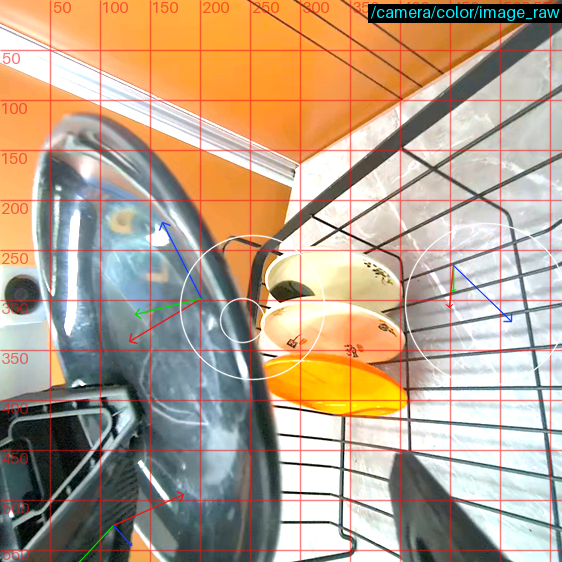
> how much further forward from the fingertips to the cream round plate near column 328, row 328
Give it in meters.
0.271 m
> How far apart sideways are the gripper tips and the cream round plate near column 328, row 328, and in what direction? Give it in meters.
0.072 m right
